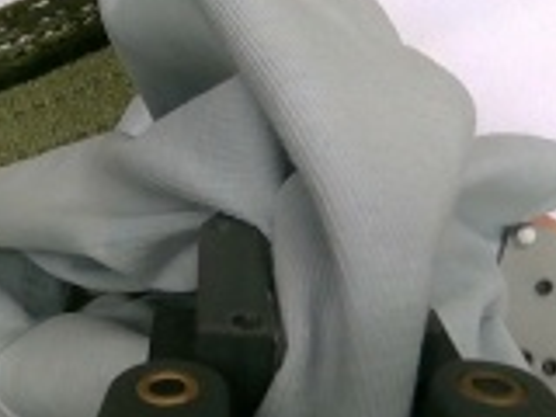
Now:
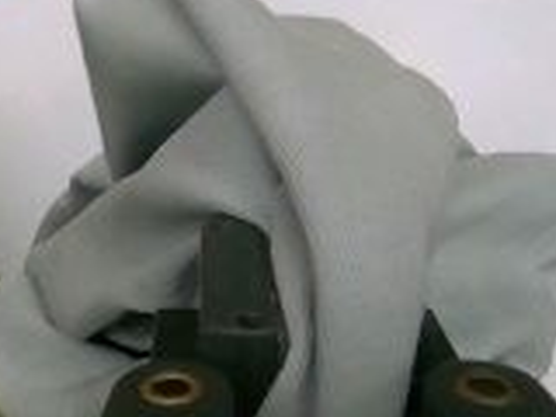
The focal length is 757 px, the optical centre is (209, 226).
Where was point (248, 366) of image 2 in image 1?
on the gripper
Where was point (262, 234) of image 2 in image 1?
moved
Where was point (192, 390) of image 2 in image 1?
on the gripper
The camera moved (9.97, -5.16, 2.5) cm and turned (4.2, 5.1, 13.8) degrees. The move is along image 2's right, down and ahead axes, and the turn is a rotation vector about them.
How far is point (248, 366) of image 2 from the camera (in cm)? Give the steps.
Same point in image 1: it moves with the camera, so can't triangulate
Depth by eye: about 8.3 cm
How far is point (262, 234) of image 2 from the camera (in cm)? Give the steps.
Same point in image 1: it moved, so can't triangulate
Depth by eye: about 10.0 cm
